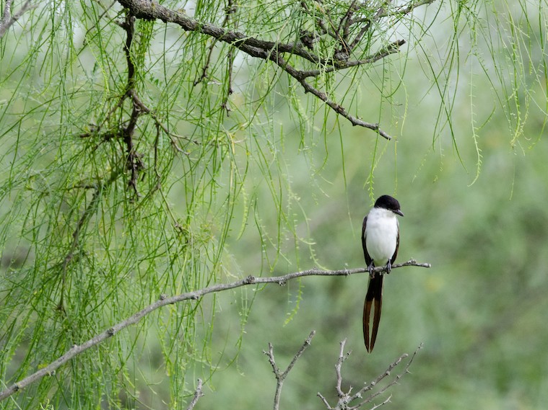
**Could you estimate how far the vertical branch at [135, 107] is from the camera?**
The depth is 63.7 in.

